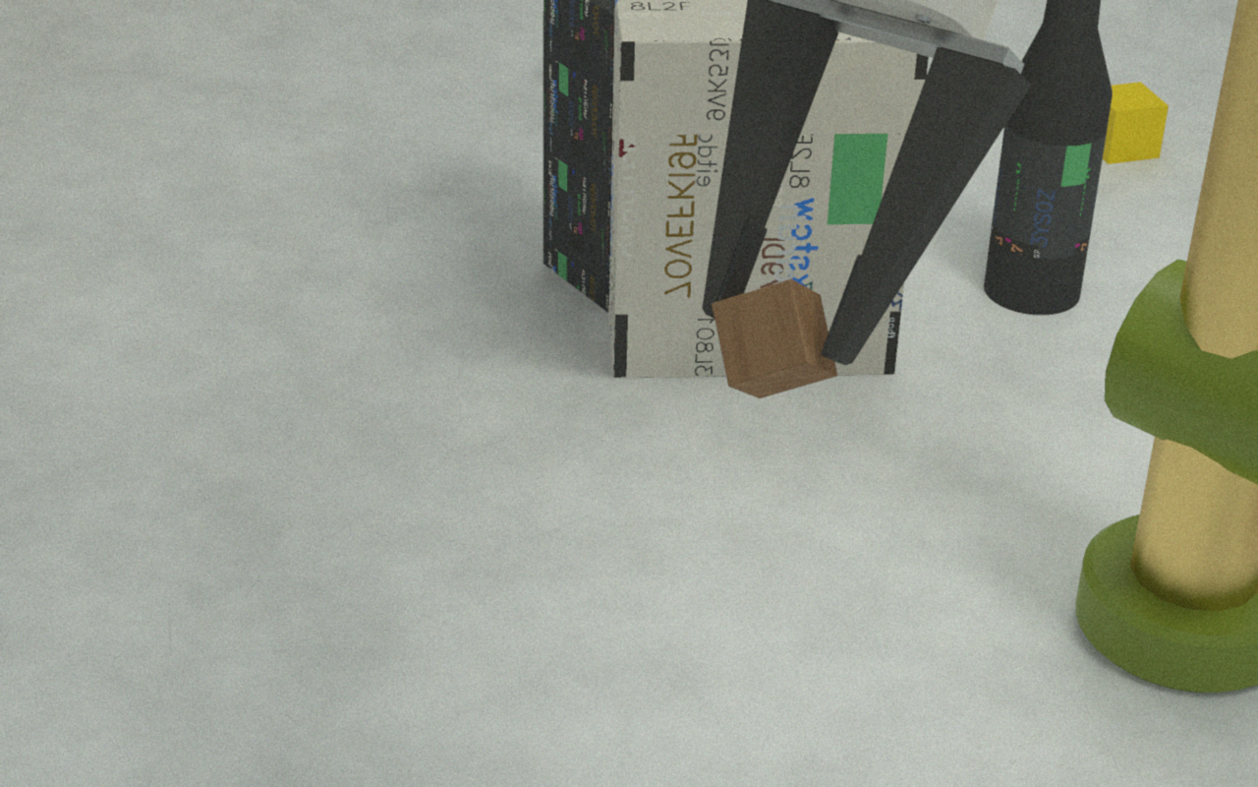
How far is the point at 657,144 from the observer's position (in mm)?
1154

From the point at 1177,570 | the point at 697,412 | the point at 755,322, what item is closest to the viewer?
the point at 755,322

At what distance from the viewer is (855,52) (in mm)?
1131

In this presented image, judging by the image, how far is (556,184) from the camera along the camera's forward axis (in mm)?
1300

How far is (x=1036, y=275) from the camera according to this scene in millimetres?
1291

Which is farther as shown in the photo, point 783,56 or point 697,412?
point 697,412

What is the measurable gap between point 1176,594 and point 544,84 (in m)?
0.494

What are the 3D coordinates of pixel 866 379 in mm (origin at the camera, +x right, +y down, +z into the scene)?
(138, -8, 1241)

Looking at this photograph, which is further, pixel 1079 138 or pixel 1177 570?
pixel 1079 138

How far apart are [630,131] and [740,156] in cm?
47.3

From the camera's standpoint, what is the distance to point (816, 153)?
1.163 m

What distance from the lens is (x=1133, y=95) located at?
58.25 inches

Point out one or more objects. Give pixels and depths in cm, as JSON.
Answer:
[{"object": "cube", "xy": [1134, 124], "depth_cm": 146.8}]

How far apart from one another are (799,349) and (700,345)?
0.569 m

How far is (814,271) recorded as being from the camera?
3.948 feet

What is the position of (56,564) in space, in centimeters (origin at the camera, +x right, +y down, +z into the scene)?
(-29.0, 8.6, 107.8)

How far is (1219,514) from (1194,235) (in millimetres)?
134

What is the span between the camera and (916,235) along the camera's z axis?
2.154ft
